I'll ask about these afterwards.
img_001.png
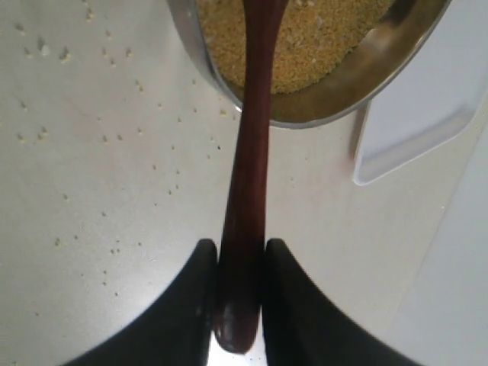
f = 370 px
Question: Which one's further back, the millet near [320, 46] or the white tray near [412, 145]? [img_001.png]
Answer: the white tray

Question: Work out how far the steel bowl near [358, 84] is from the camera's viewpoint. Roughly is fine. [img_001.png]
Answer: 18 centimetres

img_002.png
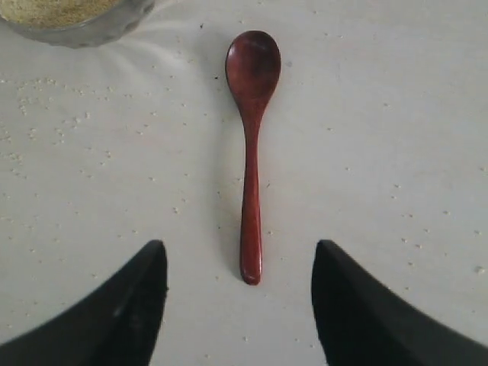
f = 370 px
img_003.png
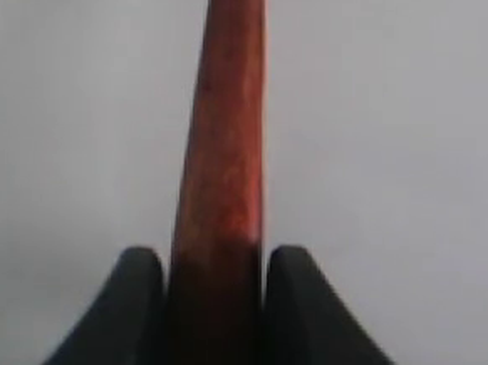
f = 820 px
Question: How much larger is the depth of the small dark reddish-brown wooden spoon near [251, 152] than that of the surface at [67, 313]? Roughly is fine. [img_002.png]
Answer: 20 centimetres

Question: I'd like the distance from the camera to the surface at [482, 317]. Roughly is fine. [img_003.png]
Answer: 14 centimetres

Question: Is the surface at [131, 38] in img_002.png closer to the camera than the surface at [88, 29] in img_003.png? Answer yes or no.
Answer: no

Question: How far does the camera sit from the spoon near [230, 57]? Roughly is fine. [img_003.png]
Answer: 11 centimetres

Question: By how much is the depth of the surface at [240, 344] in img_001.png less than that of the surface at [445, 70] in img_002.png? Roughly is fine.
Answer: 17 centimetres

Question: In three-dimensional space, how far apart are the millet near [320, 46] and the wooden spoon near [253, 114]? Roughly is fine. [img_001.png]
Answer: 8 centimetres

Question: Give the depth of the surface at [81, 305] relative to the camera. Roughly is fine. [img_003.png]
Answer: 14 centimetres

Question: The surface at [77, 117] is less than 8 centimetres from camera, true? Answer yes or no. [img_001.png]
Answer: no

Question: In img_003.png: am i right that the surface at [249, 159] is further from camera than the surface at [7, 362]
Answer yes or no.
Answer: no

